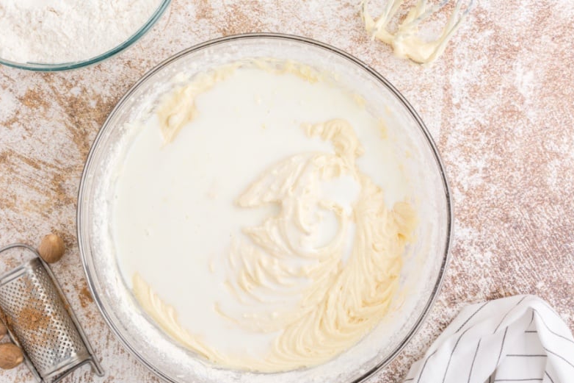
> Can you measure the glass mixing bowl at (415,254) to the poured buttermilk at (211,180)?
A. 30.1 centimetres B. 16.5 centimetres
B
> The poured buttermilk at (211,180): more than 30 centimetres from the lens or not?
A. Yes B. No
A
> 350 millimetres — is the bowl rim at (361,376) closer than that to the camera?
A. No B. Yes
A
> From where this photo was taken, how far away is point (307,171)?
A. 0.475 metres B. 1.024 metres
A
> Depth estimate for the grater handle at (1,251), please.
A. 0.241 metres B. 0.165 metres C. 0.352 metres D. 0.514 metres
D
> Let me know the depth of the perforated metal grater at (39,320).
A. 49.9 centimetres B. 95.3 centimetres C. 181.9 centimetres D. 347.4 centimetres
A
